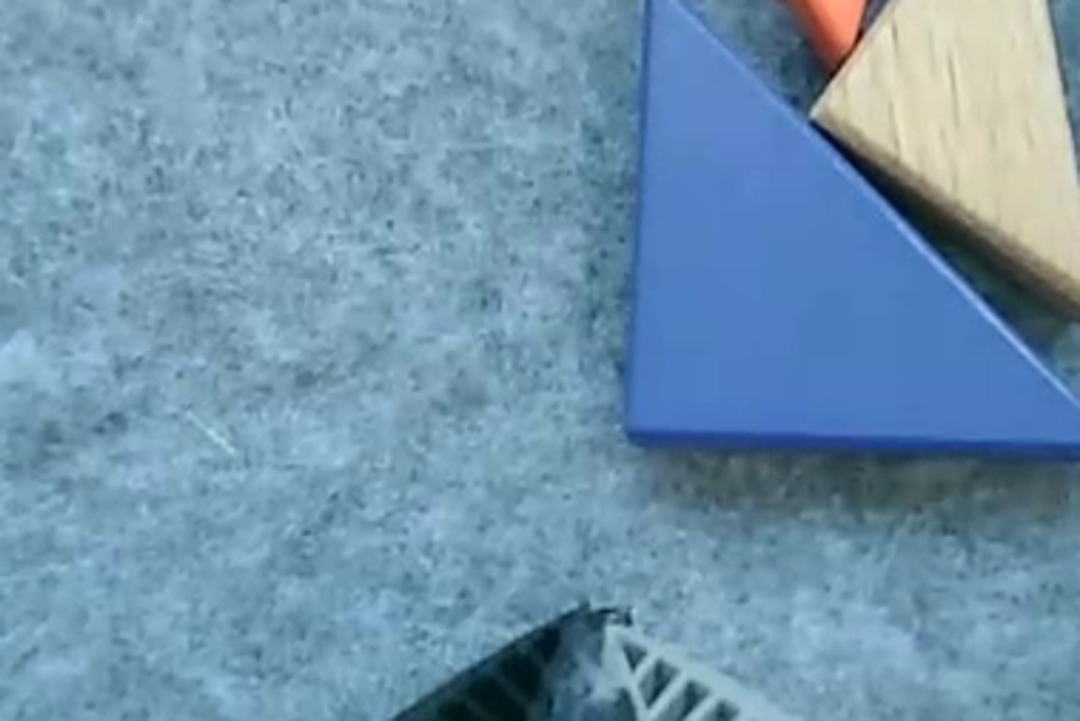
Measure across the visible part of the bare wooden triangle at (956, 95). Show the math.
Real size ≈ 2.3 cm
Endpoints: (820, 120), (1061, 76)
Size in pixels = sqrt((1061 - 820)^2 + (120 - 76)^2) = 245 px
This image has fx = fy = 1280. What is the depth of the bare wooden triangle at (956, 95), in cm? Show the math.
Depth = focal length * real size / size in pixels = 1280 * 2.3 / 245 = 12.0 cm
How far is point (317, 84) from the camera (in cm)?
13.5
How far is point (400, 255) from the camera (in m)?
0.13
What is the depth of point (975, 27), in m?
0.12
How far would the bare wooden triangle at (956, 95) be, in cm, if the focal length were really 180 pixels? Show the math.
Depth = focal length * real size / size in pixels = 180 * 2.3 / 245 = 1.7 cm
